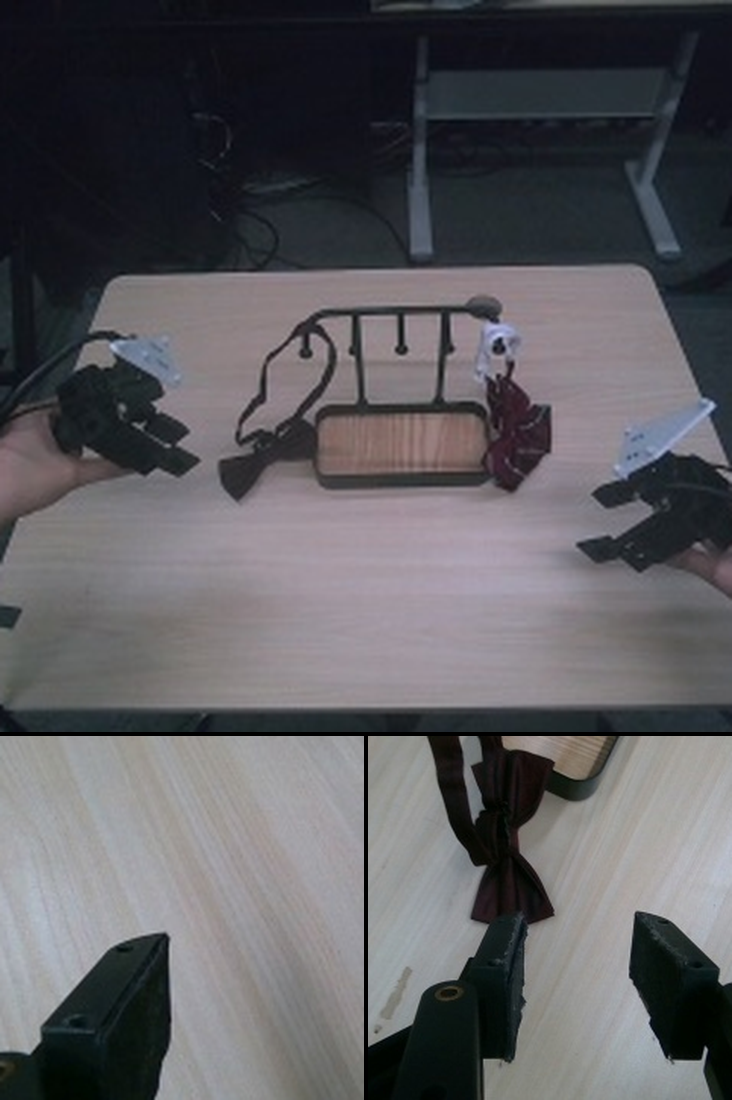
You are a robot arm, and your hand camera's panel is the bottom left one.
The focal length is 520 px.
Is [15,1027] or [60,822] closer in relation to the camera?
[15,1027]

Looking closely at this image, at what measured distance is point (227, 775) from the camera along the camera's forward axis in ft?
0.646

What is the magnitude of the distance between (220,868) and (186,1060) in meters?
0.068

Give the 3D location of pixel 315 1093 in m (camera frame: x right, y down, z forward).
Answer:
(0.042, 0.055, 0.156)

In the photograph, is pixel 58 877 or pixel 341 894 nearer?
pixel 341 894

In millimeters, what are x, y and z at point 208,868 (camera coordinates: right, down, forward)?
(10, -18, 187)

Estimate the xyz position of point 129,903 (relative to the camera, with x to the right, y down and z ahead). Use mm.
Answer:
(-18, -5, 189)

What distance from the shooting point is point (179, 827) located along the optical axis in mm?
194

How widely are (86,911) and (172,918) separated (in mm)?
31

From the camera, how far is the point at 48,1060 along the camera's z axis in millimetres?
71

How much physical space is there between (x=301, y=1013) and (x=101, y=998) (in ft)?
0.334

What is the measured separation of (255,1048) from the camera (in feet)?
0.540

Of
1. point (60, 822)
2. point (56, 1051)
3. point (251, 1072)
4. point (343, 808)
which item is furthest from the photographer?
point (60, 822)

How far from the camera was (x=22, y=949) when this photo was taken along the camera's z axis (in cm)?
19.3

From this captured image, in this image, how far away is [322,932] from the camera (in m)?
0.172

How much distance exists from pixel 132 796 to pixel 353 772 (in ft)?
0.275

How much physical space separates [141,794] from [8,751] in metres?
0.059

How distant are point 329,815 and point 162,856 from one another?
2.46 inches

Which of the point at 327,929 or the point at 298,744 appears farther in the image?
the point at 298,744

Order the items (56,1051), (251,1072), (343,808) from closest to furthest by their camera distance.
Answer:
(56,1051) → (251,1072) → (343,808)

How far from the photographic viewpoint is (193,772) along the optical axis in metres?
0.200

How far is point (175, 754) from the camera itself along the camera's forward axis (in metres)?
0.204

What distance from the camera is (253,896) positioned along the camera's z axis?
0.181 m
